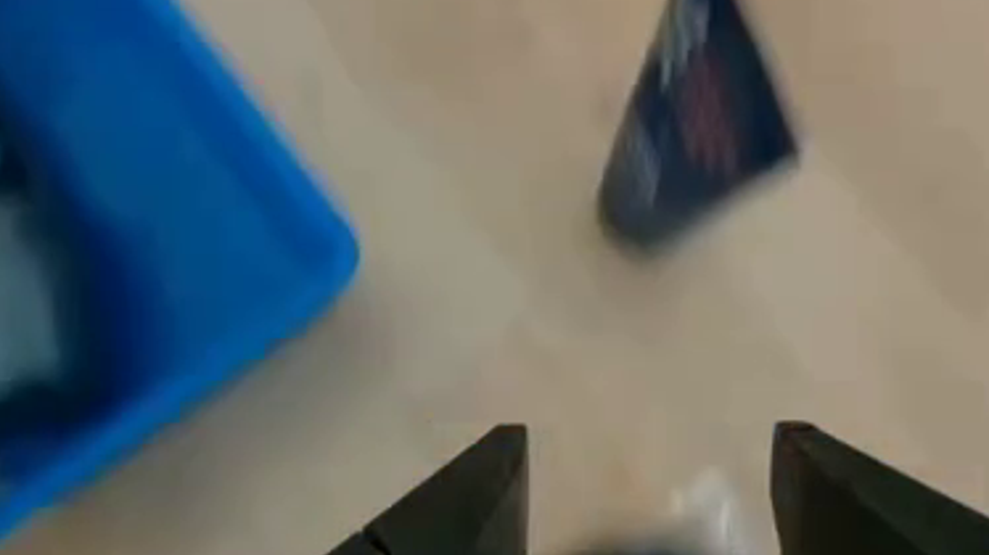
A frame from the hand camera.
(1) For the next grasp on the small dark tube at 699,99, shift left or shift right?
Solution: Right
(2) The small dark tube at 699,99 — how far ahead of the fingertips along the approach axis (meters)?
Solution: ~0.070 meters
